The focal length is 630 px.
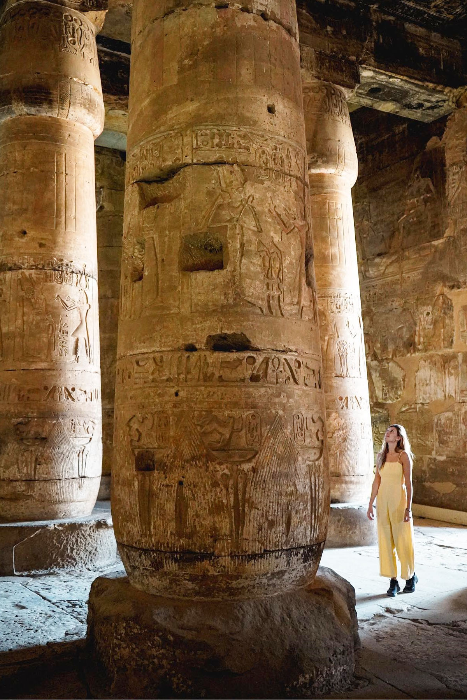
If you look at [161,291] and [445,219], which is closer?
[161,291]

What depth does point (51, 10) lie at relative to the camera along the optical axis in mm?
5898

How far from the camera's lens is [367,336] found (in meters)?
10.3

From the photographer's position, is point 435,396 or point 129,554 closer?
point 129,554

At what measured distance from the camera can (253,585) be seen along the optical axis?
9.62ft

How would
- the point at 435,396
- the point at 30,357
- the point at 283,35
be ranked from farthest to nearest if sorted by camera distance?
the point at 435,396, the point at 30,357, the point at 283,35

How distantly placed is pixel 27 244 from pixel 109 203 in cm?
442

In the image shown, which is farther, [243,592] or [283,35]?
[283,35]

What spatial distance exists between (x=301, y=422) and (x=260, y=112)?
1.60 m

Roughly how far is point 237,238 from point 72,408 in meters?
3.15

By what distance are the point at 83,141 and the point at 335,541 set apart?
15.3 feet

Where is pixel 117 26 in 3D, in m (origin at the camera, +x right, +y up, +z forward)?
(-1.52, 4.24, 8.22)

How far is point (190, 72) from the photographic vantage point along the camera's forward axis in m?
3.26

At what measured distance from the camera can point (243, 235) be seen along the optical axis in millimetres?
3100

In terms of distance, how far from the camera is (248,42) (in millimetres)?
3297

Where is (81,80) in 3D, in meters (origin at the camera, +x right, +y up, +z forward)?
(-1.42, 2.54, 5.91)

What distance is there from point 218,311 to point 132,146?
1.14 meters

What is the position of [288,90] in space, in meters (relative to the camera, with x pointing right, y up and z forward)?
(0.30, 1.41, 3.42)

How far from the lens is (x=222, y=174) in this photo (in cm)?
313

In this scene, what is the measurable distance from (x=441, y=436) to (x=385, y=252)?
3064 millimetres

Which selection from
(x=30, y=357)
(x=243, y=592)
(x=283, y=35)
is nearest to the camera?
(x=243, y=592)

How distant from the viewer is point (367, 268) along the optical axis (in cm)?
1031

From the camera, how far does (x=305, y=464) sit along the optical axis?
307cm
